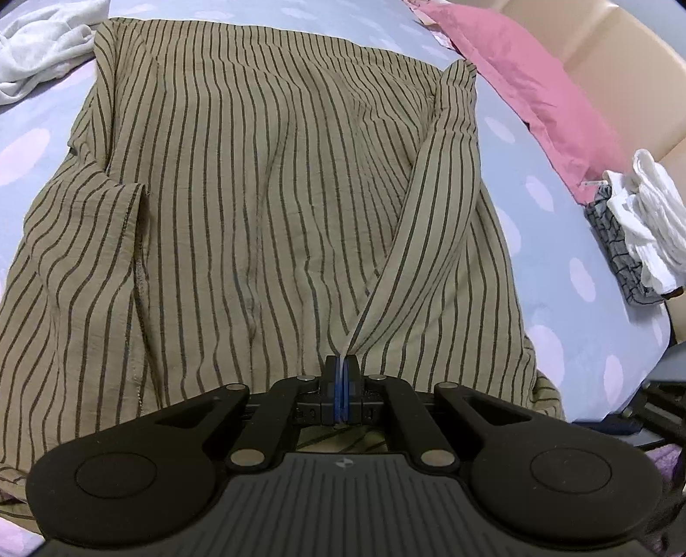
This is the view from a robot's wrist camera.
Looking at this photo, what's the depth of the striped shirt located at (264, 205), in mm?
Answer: I'd say 224 millimetres.
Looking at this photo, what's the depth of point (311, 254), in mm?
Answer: I'd say 221 millimetres.
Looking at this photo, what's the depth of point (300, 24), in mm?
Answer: I'd say 445 millimetres.
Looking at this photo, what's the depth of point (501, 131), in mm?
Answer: I'd say 489 millimetres.
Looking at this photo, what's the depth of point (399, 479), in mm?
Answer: I'd say 56 millimetres.
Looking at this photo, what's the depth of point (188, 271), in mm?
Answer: I'd say 185 millimetres.
